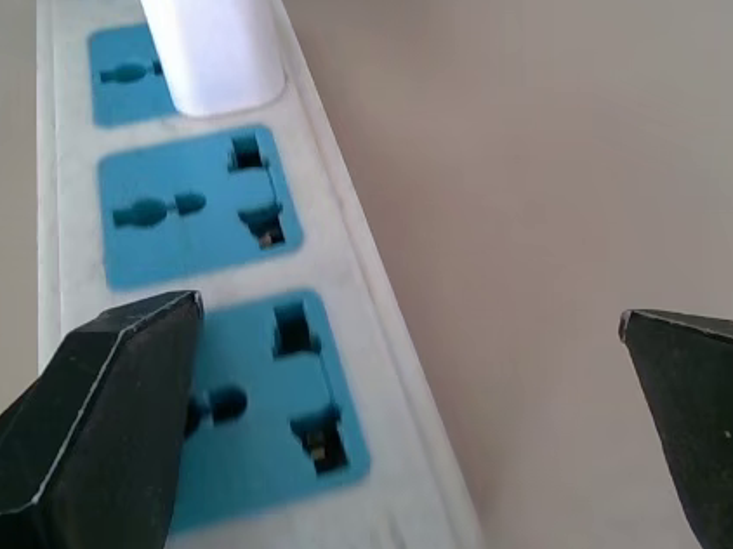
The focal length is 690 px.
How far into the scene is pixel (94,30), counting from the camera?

16.4 cm.

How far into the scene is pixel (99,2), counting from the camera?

17.1 cm.

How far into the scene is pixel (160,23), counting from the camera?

13.0 cm.

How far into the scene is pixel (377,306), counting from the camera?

12.2 cm.

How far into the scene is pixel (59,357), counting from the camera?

7.2 cm.

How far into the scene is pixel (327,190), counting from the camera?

13.7 cm.

